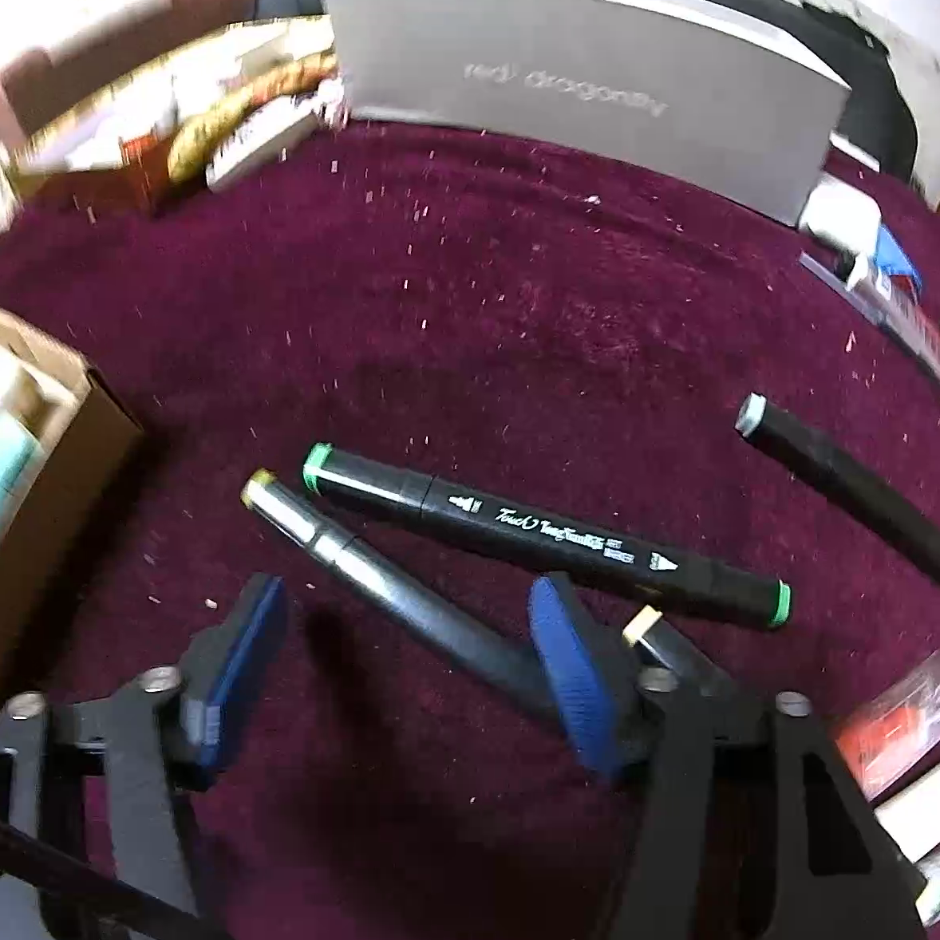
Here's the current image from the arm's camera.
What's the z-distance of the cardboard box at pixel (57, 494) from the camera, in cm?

Approximately 13.3cm.

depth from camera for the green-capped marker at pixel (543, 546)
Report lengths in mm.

Approximately 121mm.

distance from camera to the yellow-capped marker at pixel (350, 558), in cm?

Approximately 12.5cm.

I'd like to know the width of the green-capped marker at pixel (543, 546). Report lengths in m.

Approximately 0.016m.

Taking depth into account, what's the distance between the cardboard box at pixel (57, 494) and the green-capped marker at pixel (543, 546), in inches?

Approximately 6.0in.

